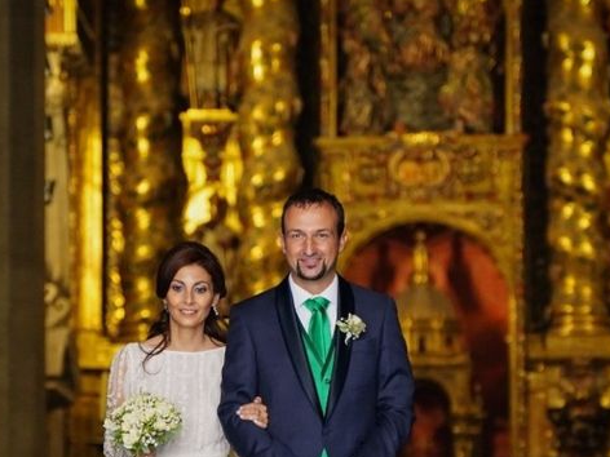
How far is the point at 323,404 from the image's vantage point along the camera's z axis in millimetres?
12580

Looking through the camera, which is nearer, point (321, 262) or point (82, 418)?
point (321, 262)

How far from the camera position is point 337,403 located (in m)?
12.5

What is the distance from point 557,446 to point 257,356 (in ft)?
81.2

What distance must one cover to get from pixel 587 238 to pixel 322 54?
135 inches

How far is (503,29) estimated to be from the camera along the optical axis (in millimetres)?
38520

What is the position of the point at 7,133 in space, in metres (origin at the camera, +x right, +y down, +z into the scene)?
(-1.98, -0.63, 24.02)

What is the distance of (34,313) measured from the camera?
24.6 m

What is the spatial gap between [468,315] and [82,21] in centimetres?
514

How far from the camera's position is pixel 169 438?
13.3 m

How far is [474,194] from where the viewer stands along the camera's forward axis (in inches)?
1488

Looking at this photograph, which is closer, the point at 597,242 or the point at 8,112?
the point at 8,112

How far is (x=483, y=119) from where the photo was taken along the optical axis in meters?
38.2

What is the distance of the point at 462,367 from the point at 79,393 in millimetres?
3958

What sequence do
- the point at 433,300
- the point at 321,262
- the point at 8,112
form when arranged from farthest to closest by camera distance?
the point at 433,300, the point at 8,112, the point at 321,262

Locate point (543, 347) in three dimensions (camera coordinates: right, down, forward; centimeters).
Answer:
(247, 124, 3744)

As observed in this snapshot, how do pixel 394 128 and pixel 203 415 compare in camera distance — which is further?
pixel 394 128

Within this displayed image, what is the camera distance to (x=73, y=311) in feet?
122

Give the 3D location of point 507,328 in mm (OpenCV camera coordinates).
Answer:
(2111, 1045, 37665)

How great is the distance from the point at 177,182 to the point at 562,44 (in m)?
4.43

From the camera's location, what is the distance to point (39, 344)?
977 inches

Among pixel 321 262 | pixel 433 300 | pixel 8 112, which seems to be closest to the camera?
pixel 321 262

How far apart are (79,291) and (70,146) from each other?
1.70 meters
